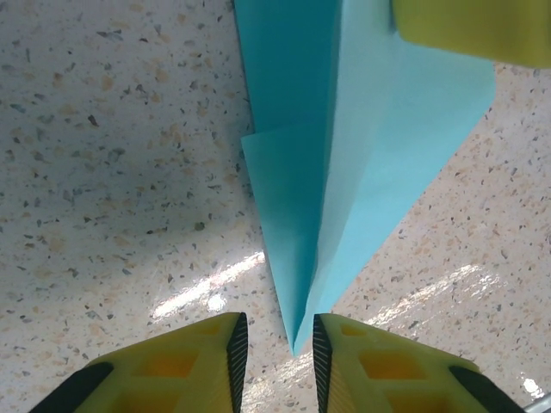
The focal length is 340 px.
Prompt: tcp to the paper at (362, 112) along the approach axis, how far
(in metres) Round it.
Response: 0.06 metres forward.

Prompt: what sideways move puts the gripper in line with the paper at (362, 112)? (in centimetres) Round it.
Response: Roughly 3 centimetres to the right for the paper at (362, 112).

